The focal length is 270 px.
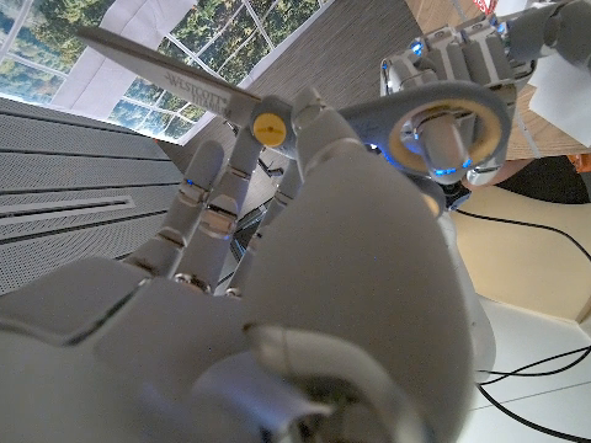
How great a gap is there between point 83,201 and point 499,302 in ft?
7.453

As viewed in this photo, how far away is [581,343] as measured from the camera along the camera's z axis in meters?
1.261

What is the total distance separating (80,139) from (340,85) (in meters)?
1.613

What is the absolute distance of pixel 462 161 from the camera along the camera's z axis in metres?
0.133

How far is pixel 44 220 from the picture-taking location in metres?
1.168

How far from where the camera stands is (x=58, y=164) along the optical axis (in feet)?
4.453

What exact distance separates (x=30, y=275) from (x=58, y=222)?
0.282 m

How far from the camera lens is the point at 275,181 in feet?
6.822

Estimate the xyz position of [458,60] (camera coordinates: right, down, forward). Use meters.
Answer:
(0.086, -0.079, 0.156)

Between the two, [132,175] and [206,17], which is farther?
[132,175]

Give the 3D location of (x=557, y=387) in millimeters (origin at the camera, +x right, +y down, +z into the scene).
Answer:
(1026, 607, 1142)

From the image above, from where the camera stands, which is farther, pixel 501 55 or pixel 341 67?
pixel 341 67

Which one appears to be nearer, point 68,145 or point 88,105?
point 88,105

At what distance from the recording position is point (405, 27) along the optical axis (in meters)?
1.643

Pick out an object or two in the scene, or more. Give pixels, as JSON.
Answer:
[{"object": "yellow pivot", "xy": [270, 127]}]

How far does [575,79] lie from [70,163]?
74.46 inches

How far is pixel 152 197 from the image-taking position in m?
1.821

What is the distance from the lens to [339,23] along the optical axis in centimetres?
166.3
